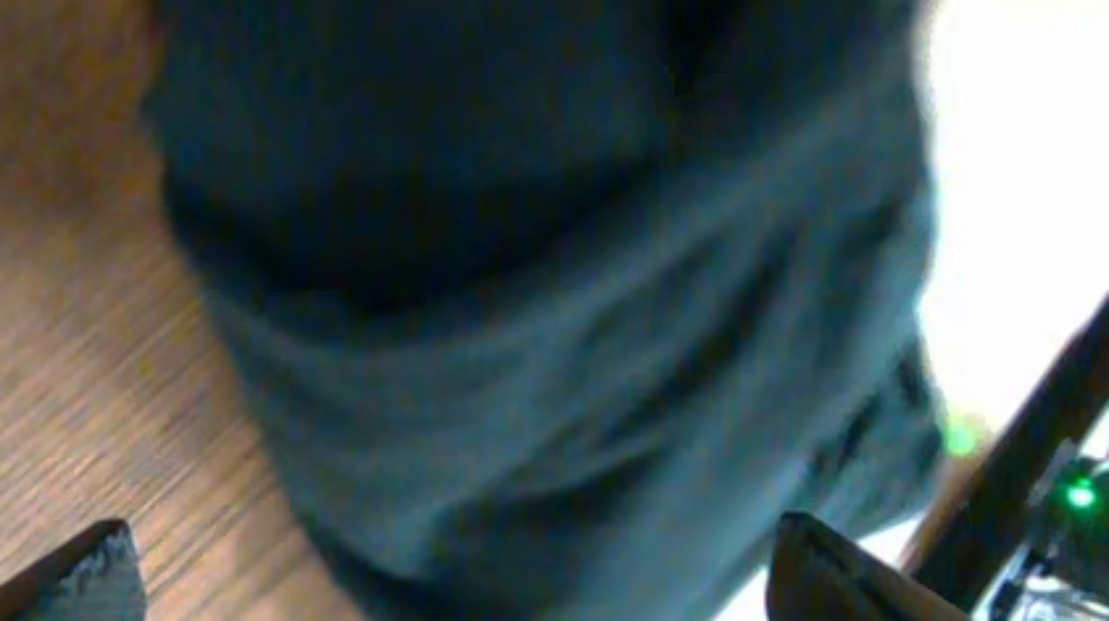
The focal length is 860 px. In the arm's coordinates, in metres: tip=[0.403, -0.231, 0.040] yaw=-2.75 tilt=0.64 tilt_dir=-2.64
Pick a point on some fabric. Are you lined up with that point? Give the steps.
Fabric: pixel (409, 180)
Going straight down, the gripper lands at: (279, 393)
Error right in the picture ≈ 0.022 m
Error up in the picture ≈ 0.030 m
Picture right, in the arm's axes = (cos(yaw), sin(yaw)) = (cos(-2.75), sin(-2.75)) = (-0.924, -0.382)
Picture up, in the arm's axes = (-sin(yaw), cos(yaw)) = (0.382, -0.924)
Move = error right × picture right + error up × picture up = 0.022 × (-0.924, -0.382) + 0.030 × (0.382, -0.924) = (-0.009, -0.036) m
Target = tip + move = (0.403, -0.231) + (-0.009, -0.036) = (0.394, -0.267) m
Length of the move = √((-0.009)² + (-0.036)²) = 0.037 m
Lined up (within 0.02 m)? 0.037 ≥ 0.02, so no
